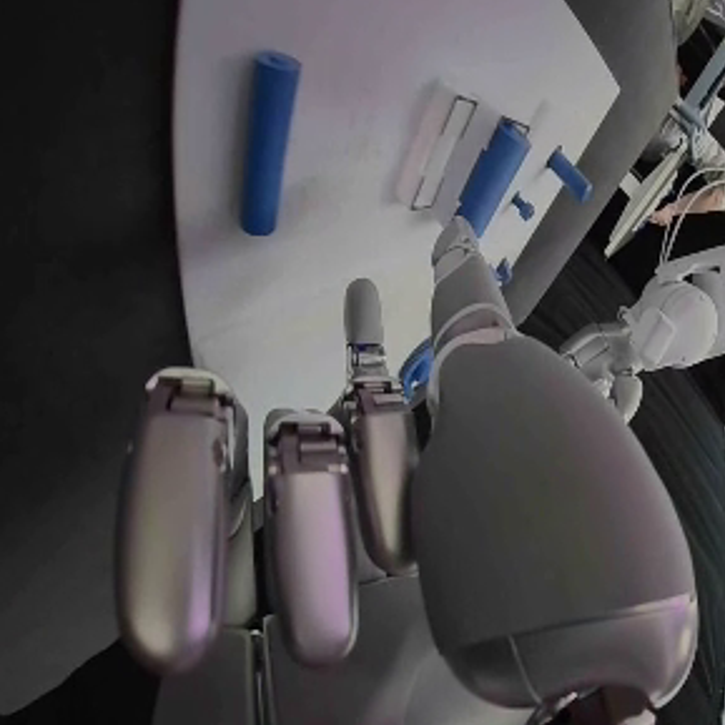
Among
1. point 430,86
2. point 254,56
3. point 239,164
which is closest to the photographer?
point 254,56

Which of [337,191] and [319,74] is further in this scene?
[337,191]

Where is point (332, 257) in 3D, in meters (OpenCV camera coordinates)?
(-0.017, -0.046, 0.183)

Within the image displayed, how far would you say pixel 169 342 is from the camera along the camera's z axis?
150 mm

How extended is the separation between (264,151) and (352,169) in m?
0.058

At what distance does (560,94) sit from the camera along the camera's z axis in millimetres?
200

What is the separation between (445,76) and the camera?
0.456ft

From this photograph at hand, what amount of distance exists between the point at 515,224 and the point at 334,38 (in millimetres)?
264

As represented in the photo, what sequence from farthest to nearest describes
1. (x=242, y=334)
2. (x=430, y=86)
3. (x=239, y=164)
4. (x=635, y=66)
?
(x=635, y=66) > (x=242, y=334) > (x=430, y=86) > (x=239, y=164)

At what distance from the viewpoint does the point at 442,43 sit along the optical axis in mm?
125

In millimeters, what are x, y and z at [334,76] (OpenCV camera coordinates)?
(-14, -85, 111)

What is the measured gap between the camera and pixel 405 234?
213 millimetres

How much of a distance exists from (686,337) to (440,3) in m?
0.372

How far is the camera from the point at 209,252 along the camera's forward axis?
0.130m

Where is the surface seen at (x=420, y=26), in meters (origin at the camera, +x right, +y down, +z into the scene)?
(0.018, -0.111, 0.113)

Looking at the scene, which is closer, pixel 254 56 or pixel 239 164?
pixel 254 56

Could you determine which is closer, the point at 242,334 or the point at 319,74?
the point at 319,74

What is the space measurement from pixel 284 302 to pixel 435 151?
10.0 centimetres

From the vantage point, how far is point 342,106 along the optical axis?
0.123 m

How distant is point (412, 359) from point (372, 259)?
7.12 inches

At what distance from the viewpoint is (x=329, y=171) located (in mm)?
142

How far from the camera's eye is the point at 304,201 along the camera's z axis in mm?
145

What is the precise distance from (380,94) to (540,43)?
120mm
